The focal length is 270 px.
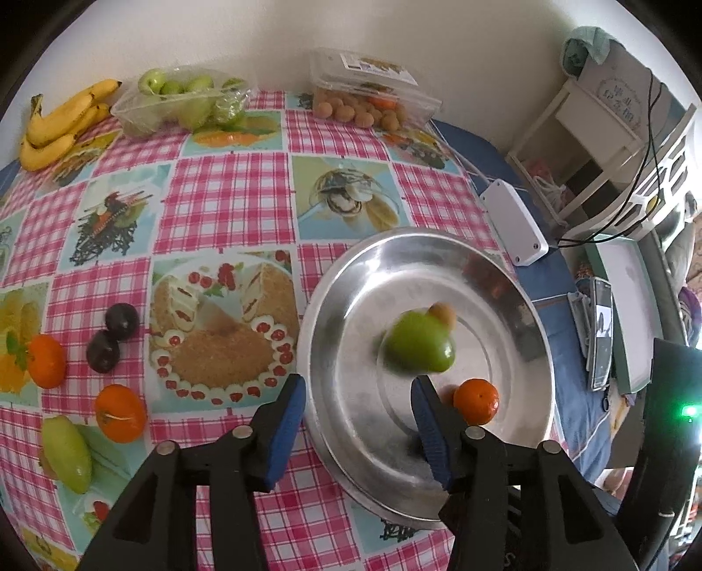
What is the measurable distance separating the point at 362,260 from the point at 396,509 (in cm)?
16.5

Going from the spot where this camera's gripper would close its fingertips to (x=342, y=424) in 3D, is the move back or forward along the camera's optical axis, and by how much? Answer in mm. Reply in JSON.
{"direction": "forward", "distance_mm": 32}

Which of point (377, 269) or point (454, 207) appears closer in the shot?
point (377, 269)

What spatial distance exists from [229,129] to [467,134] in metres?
0.445

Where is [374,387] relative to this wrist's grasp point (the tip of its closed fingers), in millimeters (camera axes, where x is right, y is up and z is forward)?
(13, -20, 52)

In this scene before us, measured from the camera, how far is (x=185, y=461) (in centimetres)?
6.3

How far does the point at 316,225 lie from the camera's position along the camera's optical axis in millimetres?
222

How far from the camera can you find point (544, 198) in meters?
0.426

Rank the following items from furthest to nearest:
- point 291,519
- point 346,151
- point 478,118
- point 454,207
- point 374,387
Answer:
point 478,118, point 454,207, point 346,151, point 374,387, point 291,519

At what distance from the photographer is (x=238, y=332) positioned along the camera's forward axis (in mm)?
170

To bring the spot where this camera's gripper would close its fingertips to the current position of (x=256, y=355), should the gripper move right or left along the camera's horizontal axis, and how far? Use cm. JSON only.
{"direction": "left", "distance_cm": 6.5}

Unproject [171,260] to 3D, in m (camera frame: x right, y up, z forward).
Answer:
(-0.142, 0.037, 0.170)

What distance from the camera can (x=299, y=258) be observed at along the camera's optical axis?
20.4 cm

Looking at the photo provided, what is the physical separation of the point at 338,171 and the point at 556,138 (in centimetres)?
60.0

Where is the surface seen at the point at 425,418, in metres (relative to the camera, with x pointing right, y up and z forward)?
(0.027, -0.042, 0.095)

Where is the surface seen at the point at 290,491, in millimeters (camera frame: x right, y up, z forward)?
(-41, -115, 139)

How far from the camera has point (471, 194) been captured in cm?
32.1

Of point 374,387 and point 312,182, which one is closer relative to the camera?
point 374,387

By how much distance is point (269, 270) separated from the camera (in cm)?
19.3

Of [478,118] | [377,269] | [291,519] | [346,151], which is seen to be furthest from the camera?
[478,118]

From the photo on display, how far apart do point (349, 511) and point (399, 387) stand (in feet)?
0.319

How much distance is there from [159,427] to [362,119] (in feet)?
1.316

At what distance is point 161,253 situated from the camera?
0.554 ft

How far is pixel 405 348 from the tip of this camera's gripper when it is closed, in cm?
6.2

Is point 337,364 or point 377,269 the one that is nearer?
point 337,364

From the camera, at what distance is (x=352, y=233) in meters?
0.231

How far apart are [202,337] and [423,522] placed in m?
0.186
